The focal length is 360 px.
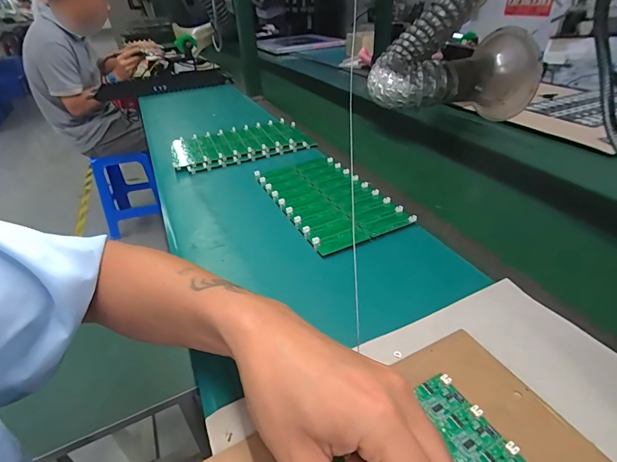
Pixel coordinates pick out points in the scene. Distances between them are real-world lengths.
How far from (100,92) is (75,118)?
0.47m

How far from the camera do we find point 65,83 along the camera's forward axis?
4.525 ft

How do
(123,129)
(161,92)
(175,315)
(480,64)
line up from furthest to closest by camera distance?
(123,129), (161,92), (480,64), (175,315)

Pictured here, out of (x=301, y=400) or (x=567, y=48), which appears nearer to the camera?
(x=301, y=400)

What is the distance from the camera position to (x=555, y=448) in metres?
0.24

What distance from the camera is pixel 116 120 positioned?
1593 millimetres

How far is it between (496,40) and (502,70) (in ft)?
0.22

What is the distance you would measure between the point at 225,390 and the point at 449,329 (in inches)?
7.99

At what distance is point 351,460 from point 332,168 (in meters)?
0.48

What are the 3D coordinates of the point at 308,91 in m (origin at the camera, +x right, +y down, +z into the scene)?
(0.001, -0.453, 1.153)

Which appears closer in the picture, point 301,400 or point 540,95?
point 301,400

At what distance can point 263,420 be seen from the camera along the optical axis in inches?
7.31

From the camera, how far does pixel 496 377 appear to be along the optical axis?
0.919 ft

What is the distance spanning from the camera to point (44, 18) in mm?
1331

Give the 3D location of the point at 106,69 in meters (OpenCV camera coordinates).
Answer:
(-0.846, -0.678, 1.492)

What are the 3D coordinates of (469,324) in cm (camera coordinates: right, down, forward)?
(14.7, 8.5, 32.3)

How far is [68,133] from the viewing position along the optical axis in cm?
153.8

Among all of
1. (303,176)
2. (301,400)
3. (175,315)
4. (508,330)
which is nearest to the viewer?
(301,400)

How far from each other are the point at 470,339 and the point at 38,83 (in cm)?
174.6

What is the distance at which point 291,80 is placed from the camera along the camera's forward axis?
4.079 ft

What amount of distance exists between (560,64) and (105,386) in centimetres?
256.6

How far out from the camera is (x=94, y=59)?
5.265 feet
